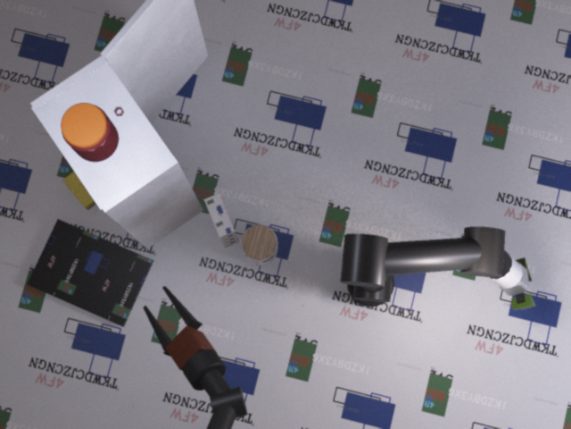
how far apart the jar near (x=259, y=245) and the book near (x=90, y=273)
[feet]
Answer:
My estimate is 1.4ft.
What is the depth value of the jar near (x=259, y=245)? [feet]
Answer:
That's 7.3ft.
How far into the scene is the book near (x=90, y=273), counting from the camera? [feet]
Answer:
7.5ft from the camera.
